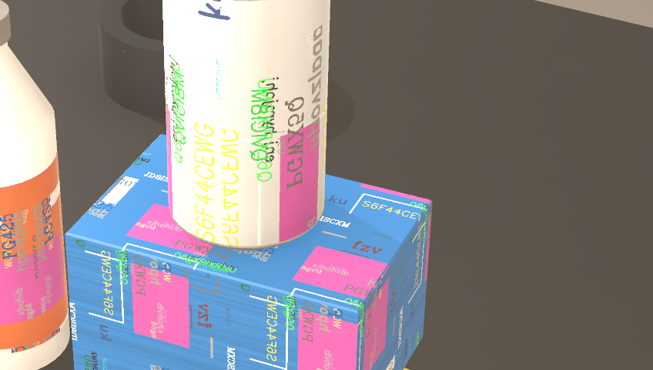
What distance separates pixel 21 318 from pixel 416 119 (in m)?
0.338

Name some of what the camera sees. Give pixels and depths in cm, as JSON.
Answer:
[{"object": "box", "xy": [246, 297], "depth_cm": 69.9}]

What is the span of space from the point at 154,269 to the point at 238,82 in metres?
0.095

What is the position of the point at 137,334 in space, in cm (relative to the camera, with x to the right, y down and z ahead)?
(-8.0, 6.3, 73.4)

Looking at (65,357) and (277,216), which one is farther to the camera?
(65,357)

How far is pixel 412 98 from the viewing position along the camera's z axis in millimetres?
1128

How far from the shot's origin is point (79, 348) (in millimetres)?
752

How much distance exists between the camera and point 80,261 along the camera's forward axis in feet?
2.381

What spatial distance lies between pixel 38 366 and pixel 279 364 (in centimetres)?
21.8

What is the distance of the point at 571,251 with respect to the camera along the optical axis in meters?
0.987

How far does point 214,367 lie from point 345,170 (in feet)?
1.121

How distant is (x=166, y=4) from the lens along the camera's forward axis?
0.669 metres

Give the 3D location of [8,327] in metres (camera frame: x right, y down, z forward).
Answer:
(-0.159, 0.071, 0.865)

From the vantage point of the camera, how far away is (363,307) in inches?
27.01

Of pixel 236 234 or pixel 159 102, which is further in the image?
pixel 159 102

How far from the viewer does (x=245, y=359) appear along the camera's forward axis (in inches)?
28.24

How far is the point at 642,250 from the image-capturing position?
99.0 cm

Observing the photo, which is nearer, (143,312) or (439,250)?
(143,312)
